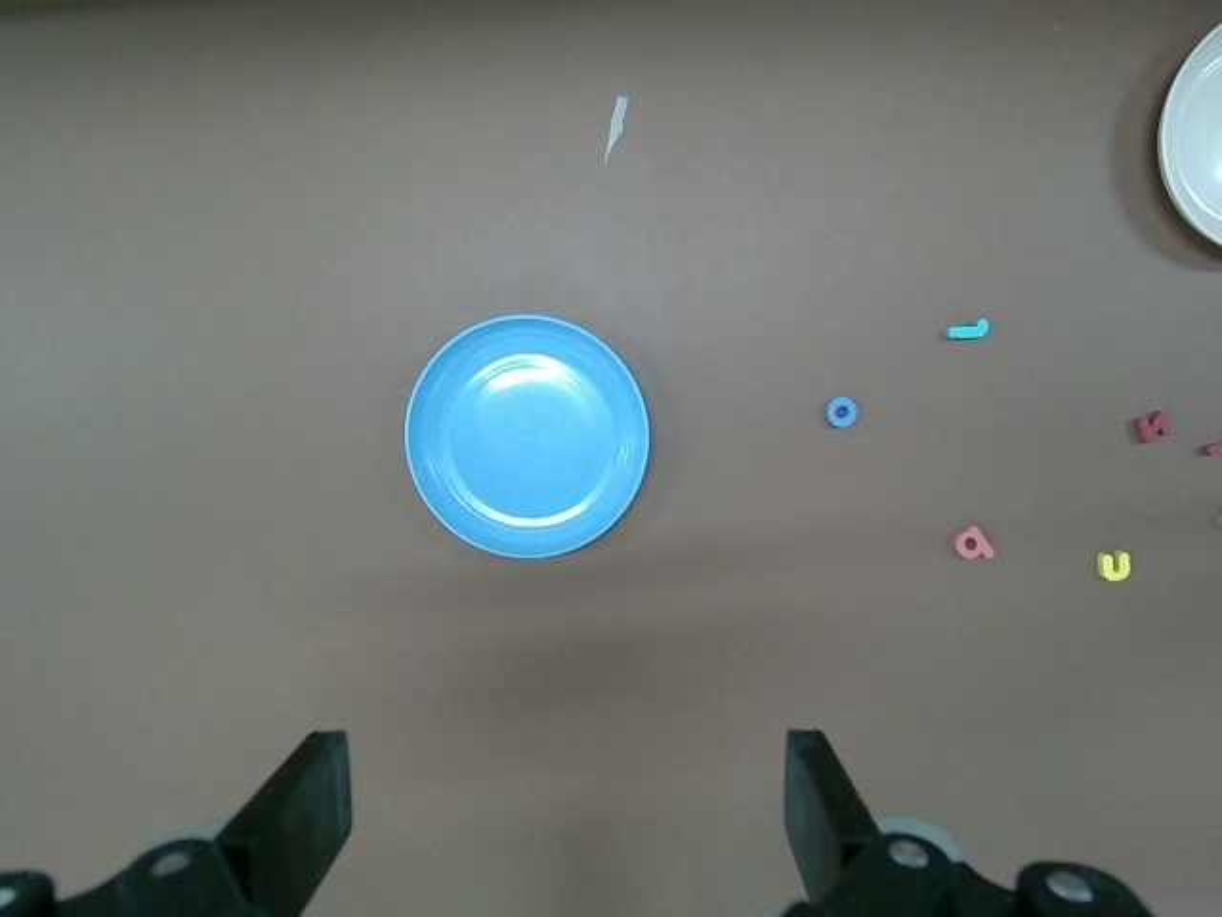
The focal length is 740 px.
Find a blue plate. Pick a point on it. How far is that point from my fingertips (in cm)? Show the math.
Where the fingertips would meet: at (570, 746), depth ≈ 16.4 cm
Blue plate: at (527, 421), depth ≈ 61.7 cm
Forward = object depth - fingertip depth = 61.7 - 16.4 = 45.3 cm
Right of the fingertips ≈ -6.4 cm
Down from the fingertips ≈ -10.0 cm
Straight-line distance = √(forward² + right² + down²) = √(45.3² + (-6.4)² + (-10.0)²) = 46.8 cm
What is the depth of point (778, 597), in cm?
64.0
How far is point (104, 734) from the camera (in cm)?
65.1
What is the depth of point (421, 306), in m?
0.612
